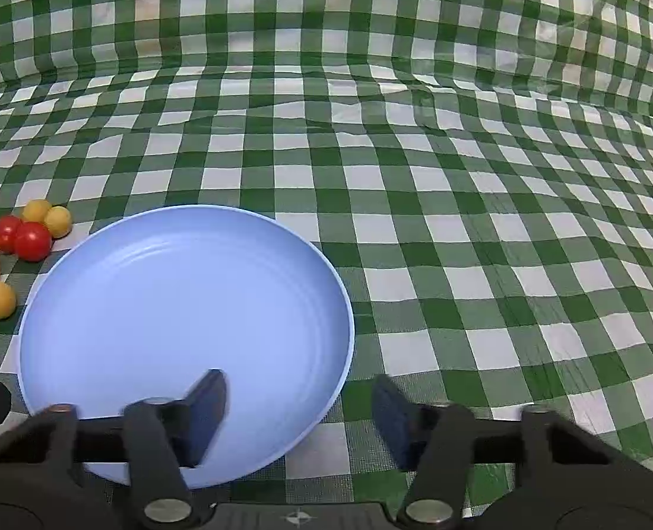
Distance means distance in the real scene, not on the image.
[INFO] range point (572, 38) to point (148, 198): 25.1 inches
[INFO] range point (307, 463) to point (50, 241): 10.2 inches
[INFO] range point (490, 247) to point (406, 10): 14.8 inches
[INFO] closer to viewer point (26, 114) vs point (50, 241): point (50, 241)
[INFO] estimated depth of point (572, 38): 21.4 inches
